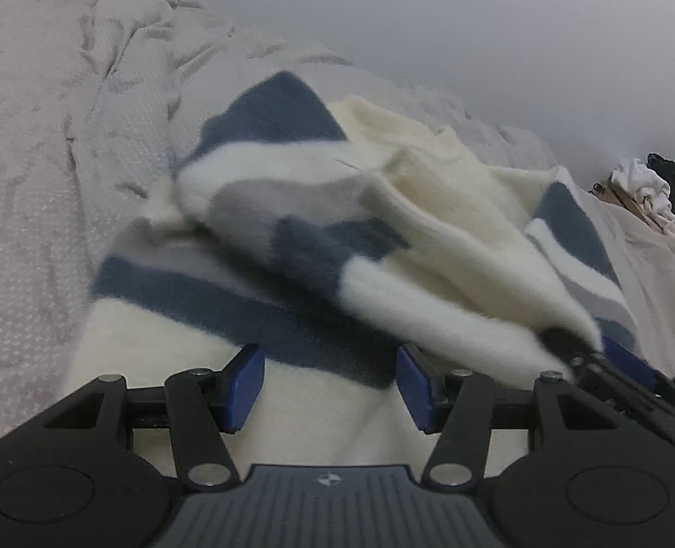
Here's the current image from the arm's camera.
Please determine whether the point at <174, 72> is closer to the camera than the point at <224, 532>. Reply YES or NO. NO
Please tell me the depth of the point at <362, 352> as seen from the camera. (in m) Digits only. 0.196
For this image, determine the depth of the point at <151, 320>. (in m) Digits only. 0.150
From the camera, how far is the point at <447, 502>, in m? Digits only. 0.054
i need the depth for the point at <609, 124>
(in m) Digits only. 0.935
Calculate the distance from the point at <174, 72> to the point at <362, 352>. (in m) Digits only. 0.395
